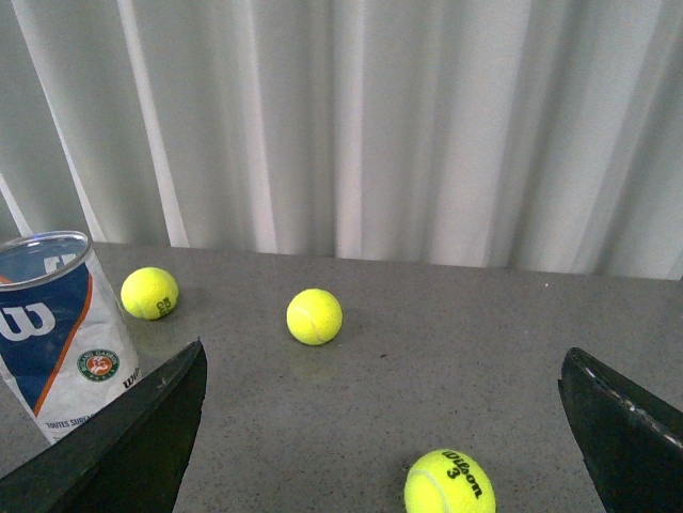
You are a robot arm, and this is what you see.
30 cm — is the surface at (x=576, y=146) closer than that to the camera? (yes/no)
no
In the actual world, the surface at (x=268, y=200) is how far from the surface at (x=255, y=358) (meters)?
0.274 m
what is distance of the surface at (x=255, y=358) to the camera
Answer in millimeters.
504 mm
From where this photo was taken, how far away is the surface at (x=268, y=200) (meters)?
0.676 m
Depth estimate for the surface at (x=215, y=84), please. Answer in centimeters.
60.7 cm
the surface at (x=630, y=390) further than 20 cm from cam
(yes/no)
no
